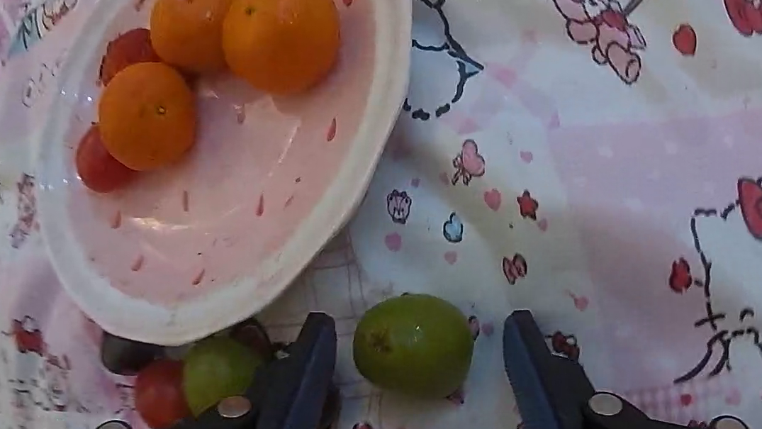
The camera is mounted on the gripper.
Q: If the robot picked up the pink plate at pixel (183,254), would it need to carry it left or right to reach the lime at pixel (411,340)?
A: right
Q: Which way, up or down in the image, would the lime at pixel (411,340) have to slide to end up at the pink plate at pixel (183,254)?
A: up
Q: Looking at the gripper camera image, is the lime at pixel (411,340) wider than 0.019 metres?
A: yes
